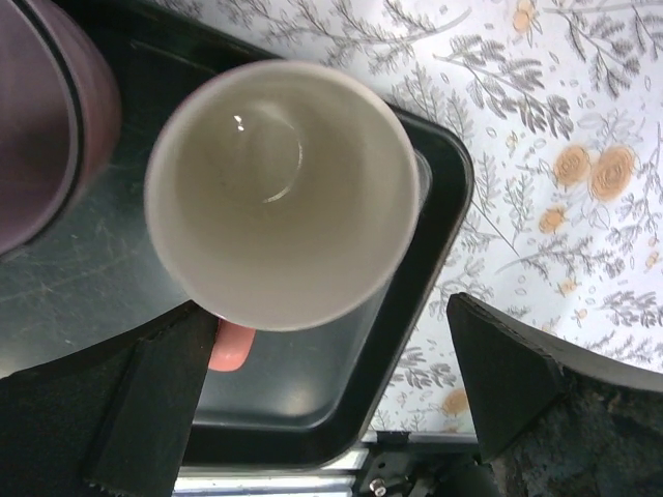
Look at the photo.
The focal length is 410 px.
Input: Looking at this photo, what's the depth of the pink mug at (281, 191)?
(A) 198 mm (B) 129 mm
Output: (A)
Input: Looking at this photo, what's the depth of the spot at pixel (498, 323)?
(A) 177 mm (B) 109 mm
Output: (B)
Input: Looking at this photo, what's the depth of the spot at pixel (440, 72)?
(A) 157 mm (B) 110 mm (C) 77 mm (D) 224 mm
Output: (D)
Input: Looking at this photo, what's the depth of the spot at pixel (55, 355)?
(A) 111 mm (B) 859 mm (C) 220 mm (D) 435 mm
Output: (C)
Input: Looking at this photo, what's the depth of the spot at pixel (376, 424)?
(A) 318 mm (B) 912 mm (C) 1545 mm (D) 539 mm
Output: (A)
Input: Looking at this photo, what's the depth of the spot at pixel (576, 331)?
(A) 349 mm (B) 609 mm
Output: (A)
